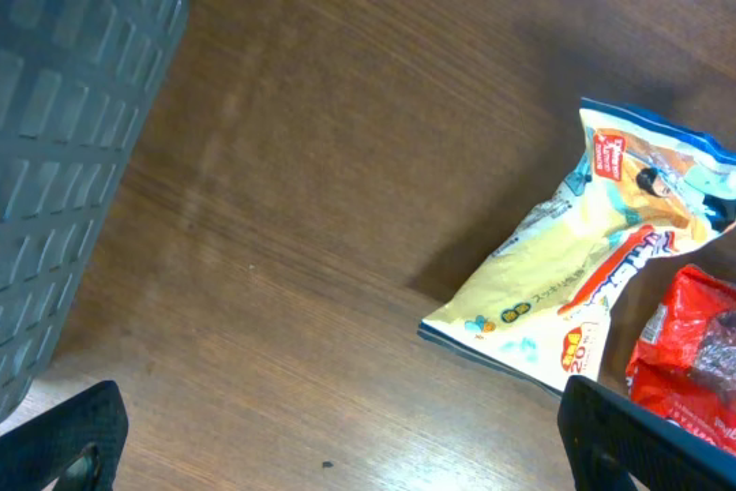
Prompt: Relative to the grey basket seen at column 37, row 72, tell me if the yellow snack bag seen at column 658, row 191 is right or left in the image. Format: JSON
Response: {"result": "right"}

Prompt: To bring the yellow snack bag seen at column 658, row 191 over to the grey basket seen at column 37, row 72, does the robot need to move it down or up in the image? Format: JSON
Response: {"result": "up"}

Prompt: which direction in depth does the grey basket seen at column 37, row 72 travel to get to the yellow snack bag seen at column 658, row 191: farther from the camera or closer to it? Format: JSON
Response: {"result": "farther"}

